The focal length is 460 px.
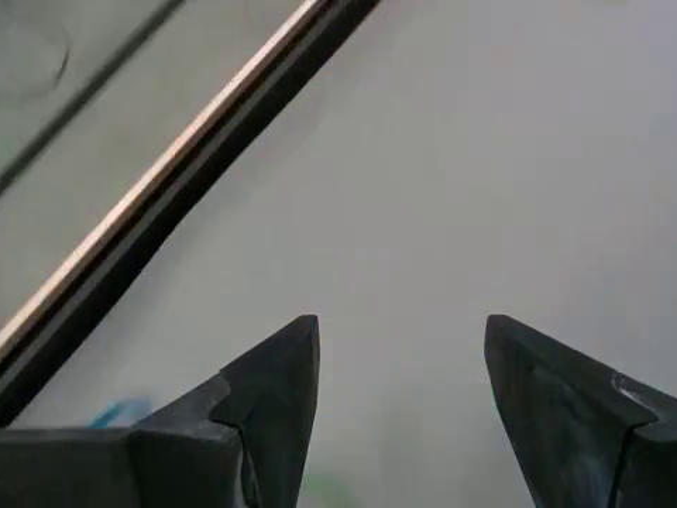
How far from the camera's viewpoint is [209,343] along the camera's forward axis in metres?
0.224

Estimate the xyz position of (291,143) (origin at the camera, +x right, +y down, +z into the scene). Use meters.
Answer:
(-0.027, -0.063, 0.261)

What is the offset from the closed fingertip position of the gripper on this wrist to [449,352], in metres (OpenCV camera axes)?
(0.034, 0.023, 0.092)

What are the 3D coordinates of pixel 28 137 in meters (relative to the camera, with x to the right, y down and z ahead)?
(-1.008, -0.379, 1.526)

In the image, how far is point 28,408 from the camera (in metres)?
0.229

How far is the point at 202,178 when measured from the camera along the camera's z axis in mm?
255

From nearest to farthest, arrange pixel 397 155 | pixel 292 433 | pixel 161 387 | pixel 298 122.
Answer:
pixel 292 433
pixel 161 387
pixel 397 155
pixel 298 122

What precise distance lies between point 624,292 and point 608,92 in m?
0.112

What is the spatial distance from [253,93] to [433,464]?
214mm

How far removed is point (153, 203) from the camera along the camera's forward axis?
246 mm

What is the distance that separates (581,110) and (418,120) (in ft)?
0.281

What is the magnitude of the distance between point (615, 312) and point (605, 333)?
1.1 cm

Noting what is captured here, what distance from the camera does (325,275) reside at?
0.741 feet

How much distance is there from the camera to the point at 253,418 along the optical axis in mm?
63

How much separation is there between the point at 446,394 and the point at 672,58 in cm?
21.6

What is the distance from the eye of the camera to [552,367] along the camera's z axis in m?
0.075

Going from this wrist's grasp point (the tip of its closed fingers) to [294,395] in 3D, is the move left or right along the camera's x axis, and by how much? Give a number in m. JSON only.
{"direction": "left", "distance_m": 0.023}

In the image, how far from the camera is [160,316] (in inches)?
9.23

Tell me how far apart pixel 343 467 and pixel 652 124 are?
22.3cm

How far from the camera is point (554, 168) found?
0.224m

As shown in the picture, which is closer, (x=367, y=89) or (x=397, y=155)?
(x=397, y=155)

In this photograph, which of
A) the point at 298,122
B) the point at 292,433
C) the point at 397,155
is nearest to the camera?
the point at 292,433

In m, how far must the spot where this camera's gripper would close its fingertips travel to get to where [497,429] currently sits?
0.105

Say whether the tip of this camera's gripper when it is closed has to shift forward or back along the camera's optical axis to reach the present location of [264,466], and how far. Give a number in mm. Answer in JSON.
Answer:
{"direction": "back", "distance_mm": 42}

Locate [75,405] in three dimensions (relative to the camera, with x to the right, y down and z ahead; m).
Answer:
(-0.127, 0.073, 0.224)

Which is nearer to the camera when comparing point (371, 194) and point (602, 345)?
point (602, 345)

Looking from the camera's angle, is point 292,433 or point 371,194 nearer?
point 292,433
